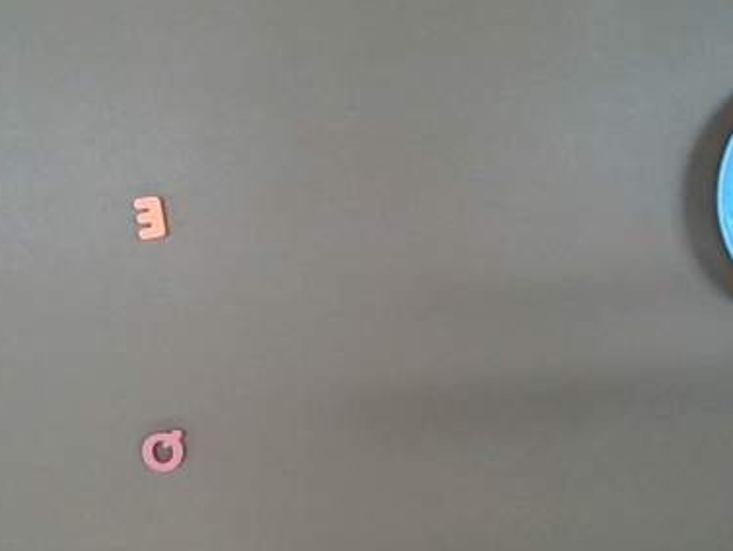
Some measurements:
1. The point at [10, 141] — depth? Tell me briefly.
Seen from the camera, the point at [10, 141] lies at a depth of 569 millimeters.
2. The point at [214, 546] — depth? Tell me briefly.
Seen from the camera, the point at [214, 546] lies at a depth of 607 millimeters.
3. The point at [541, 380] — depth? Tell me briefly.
Seen from the camera, the point at [541, 380] lies at a depth of 623 millimeters.
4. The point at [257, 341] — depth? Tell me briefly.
Seen from the camera, the point at [257, 341] lies at a depth of 599 millimeters.
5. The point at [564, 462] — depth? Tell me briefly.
Seen from the camera, the point at [564, 462] lies at a depth of 630 millimeters.
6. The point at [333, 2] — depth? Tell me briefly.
Seen from the camera, the point at [333, 2] lies at a depth of 587 millimeters.
